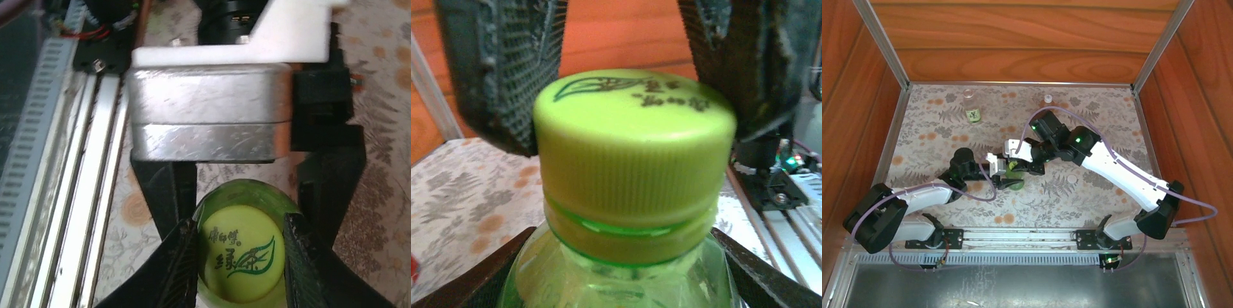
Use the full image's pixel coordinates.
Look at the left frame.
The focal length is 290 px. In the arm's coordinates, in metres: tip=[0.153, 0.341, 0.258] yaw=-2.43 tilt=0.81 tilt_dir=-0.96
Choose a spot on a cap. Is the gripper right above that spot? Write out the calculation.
Cap: at (240, 253)
Spot straight below the gripper: (239, 230)
Error right in the picture: about 0.000 m
Error up in the picture: about -0.006 m
Picture right, in the arm's axes = (cos(yaw), sin(yaw)) = (cos(-2.43), sin(-2.43)) = (-0.757, -0.653)
Picture up, in the arm's axes = (-sin(yaw), cos(yaw)) = (0.653, -0.757)
Move = error right * picture right + error up * picture up = 0.000 * (-0.757, -0.653) + (-0.006) * (0.653, -0.757) = (-0.004, 0.005) m
Goal = tip + move = (0.153, 0.341) + (-0.004, 0.005) = (0.149, 0.346) m
Length of the move = sqrt((-0.004)^2 + 0.005^2) = 0.006 m
Lined up (within 0.02 m)? 0.006 < 0.02, so yes
